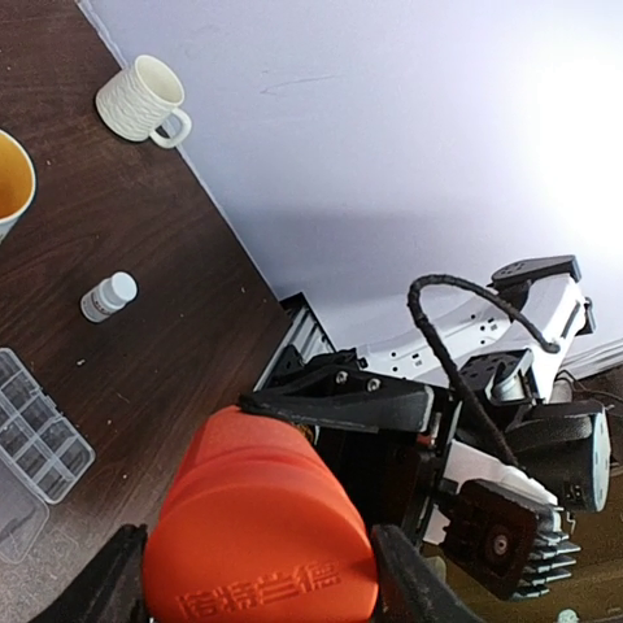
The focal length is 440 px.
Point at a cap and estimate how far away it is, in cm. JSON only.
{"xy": [118, 288], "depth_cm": 39.7}
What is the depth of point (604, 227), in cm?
50.9
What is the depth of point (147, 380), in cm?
45.9
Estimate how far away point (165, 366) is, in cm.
48.8
